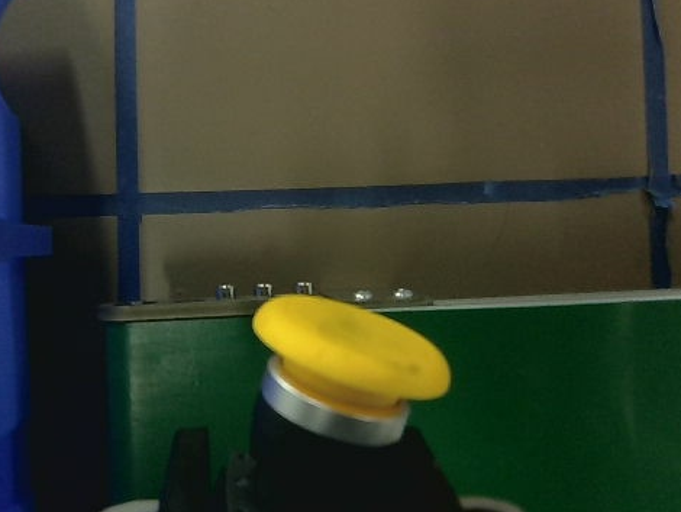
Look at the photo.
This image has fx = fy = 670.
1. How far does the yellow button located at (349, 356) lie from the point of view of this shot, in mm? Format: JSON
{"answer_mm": 127}
